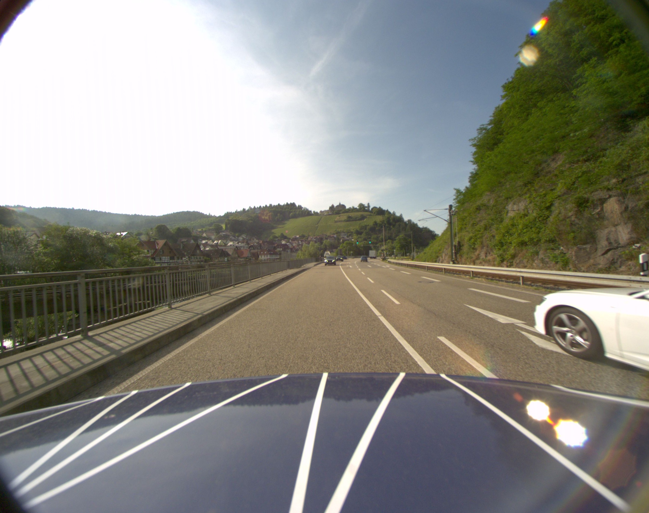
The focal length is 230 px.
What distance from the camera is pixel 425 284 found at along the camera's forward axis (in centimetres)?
1141

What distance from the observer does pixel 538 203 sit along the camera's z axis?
17.0m

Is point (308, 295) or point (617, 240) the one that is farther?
point (617, 240)

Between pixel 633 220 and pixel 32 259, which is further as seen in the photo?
pixel 32 259

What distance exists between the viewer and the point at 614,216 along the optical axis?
12075mm

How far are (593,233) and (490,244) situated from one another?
8.86 meters

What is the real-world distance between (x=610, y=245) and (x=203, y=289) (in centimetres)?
2025

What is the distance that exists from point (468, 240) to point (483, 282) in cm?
1618

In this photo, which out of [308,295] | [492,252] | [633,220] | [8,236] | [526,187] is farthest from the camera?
[8,236]

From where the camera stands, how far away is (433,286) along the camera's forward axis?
10823 mm

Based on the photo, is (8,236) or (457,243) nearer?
(457,243)

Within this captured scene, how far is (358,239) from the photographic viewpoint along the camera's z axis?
76.1 m

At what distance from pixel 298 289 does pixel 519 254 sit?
61.5 ft

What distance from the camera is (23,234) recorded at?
34.2 meters

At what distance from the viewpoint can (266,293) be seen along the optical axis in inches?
420

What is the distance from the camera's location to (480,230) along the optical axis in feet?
78.7

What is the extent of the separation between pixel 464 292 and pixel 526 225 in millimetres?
14184

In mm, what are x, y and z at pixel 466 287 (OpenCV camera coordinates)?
(6445, 1288, 10461)

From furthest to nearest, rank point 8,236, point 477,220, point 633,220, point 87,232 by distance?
point 87,232, point 8,236, point 477,220, point 633,220

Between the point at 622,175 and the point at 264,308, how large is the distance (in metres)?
19.4

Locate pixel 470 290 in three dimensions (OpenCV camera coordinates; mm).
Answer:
(5905, 1290, 9322)

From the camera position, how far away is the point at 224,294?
31.3 feet

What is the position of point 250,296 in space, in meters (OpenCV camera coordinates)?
(-2.93, 1.44, 8.87)
